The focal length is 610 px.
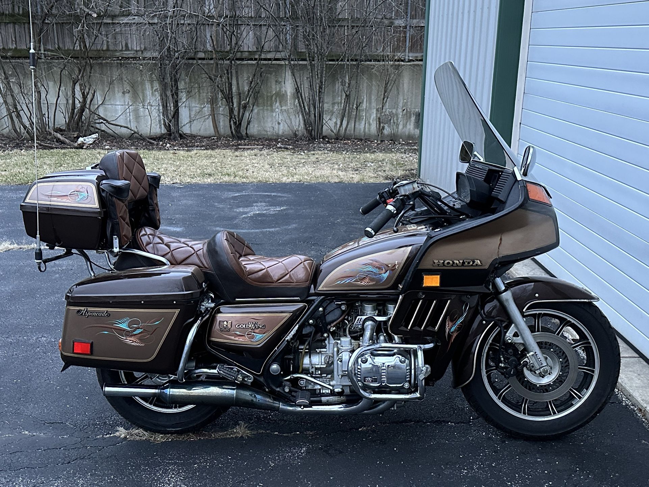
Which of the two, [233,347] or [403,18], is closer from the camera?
[233,347]

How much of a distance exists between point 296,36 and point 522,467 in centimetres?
1161

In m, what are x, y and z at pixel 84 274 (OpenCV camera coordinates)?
(-2.27, 0.29, 5.77)

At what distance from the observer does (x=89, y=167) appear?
3.44 m

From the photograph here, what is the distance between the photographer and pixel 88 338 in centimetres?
295

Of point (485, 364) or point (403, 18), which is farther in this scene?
point (403, 18)

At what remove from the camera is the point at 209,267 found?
3051 millimetres

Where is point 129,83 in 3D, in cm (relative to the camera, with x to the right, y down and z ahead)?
(-422, -345, 1315)

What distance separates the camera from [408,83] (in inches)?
528

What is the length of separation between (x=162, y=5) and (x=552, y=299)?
39.2 ft

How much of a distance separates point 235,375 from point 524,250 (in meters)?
1.53

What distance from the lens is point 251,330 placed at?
9.69 feet

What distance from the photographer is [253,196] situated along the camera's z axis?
8.73 metres

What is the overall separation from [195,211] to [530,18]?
455cm

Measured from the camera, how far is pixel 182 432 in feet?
10.7

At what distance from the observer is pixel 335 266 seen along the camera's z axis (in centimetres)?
292

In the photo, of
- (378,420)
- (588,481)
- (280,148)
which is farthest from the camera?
(280,148)

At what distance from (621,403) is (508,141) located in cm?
336

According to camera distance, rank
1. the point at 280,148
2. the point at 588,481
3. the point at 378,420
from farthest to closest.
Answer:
the point at 280,148
the point at 378,420
the point at 588,481

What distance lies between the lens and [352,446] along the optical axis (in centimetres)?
316

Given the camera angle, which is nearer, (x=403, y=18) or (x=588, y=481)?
(x=588, y=481)

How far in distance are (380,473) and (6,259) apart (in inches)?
192

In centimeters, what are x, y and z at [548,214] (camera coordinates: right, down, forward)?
(103, -13, 281)
